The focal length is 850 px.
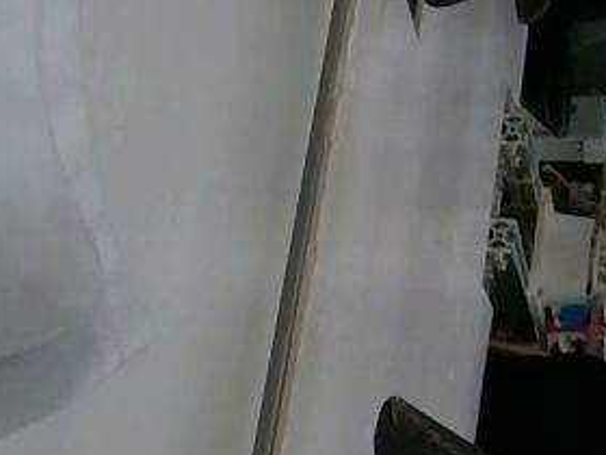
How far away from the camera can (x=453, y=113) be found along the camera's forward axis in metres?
0.701

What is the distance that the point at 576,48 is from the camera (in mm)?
4447

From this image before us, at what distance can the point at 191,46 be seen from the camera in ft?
0.979

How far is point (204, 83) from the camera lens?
308mm

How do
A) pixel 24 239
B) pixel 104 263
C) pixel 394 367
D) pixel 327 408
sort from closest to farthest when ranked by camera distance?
1. pixel 24 239
2. pixel 104 263
3. pixel 327 408
4. pixel 394 367

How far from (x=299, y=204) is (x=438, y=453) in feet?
0.960

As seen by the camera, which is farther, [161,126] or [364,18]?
[364,18]

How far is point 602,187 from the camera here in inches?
176.62

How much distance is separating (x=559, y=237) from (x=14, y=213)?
980mm

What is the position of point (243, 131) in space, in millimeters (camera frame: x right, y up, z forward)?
(-24, 38, 343)

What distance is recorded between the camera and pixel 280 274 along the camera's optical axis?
390 mm

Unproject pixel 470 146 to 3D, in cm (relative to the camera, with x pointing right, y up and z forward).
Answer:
(14.2, 6.9, 78.3)

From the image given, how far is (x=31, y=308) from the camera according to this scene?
21.6cm

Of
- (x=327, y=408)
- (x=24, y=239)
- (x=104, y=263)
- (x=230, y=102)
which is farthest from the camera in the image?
(x=327, y=408)

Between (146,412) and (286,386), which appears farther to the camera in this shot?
(286,386)

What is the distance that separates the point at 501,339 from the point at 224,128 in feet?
2.954

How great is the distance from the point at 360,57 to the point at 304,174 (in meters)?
0.084

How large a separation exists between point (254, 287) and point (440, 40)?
340mm

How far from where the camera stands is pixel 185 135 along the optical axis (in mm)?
297

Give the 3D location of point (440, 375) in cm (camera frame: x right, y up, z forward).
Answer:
(11.3, -12.4, 72.8)

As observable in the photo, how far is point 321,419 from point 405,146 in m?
0.206

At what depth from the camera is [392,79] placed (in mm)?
525

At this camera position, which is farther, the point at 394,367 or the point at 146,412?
the point at 394,367
